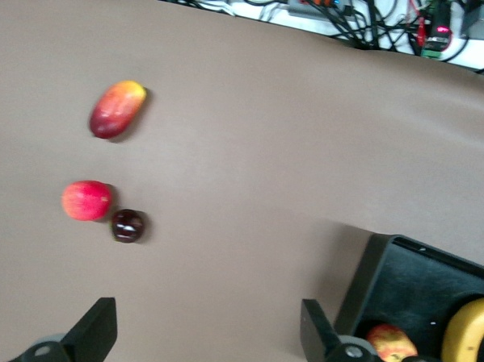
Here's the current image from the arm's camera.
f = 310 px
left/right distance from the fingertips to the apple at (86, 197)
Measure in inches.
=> 9.2 in to the left
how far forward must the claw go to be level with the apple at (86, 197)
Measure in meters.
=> approx. 0.373 m
